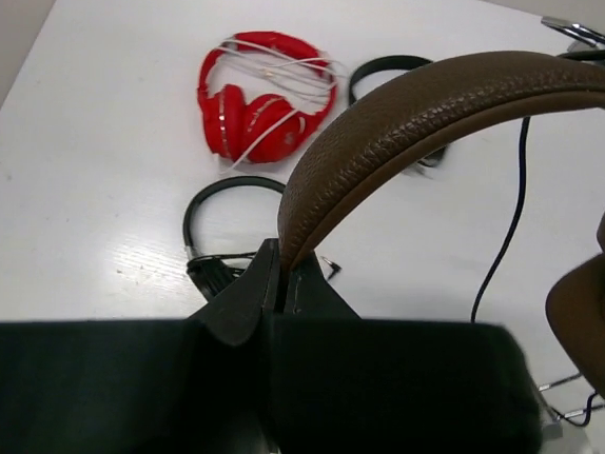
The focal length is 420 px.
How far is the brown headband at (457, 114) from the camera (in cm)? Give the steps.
True size ≈ 8.8 cm
Edge pixels: (280, 204), (567, 60)
Size in pixels = √((567 − 280)² + (204 − 60)²) = 321 px
Depth = focal length × true size ÷ size in pixels = 420 × 8.8 ÷ 321 = 11.5 cm
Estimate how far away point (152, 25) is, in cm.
58.1
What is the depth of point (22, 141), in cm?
51.5
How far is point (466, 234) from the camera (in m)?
0.54
